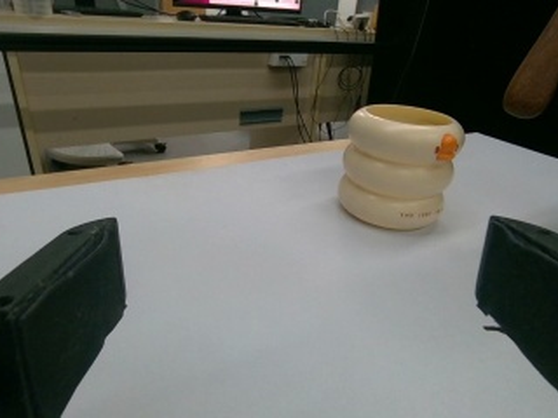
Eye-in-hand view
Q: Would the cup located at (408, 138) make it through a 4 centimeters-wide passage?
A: No.
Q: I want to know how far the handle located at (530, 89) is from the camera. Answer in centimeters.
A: Approximately 28.8 centimeters.
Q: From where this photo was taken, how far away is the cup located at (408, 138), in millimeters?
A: Approximately 311 millimeters.
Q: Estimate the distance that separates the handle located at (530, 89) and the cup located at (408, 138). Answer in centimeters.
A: Approximately 9.4 centimeters.
